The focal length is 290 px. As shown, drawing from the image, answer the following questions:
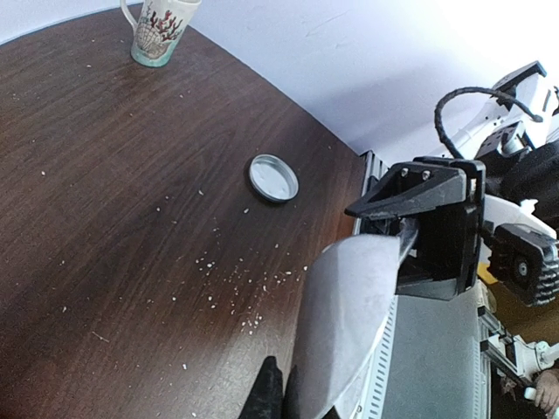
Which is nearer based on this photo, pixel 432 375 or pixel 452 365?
pixel 432 375

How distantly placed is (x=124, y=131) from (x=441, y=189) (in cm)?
38.2

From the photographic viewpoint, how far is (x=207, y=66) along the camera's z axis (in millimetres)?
533

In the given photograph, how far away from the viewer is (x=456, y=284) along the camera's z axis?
0.183 m

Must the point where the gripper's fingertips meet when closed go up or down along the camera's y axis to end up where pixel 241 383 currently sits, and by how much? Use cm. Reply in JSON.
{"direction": "down", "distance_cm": 12.4}

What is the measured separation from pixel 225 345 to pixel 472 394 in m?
0.594

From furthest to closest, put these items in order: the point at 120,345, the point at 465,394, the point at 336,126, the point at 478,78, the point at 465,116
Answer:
the point at 336,126 → the point at 465,116 → the point at 478,78 → the point at 465,394 → the point at 120,345

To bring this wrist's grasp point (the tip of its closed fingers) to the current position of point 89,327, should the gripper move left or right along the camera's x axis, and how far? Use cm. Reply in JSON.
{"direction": "left", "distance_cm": 18.7}

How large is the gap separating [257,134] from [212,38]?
326 mm

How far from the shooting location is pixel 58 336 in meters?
0.198

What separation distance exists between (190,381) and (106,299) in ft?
0.383

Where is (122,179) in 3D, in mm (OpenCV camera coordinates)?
(-199, -47, 317)

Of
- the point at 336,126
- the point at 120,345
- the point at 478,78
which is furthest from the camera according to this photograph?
the point at 336,126

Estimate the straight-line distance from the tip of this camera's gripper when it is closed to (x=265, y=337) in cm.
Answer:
25.0

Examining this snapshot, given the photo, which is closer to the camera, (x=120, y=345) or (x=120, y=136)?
(x=120, y=345)

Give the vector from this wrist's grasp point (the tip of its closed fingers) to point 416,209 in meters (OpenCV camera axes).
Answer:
(0.076, -0.058, 0.072)

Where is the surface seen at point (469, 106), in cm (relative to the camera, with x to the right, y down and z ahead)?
(42.8, -26.1, 56.5)

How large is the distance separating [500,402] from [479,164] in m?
0.836

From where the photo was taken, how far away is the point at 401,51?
555mm

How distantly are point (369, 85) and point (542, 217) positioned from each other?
0.556 m

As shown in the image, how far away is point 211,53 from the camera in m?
0.569

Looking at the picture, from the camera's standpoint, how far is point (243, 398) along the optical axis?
0.271 m

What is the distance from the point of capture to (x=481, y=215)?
179 mm

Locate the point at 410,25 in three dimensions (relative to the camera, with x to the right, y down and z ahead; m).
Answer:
(0.269, -0.420, 0.509)

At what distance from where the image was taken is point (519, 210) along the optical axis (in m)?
0.148

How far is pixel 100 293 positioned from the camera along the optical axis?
0.243m

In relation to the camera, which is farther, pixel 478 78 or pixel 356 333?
pixel 478 78
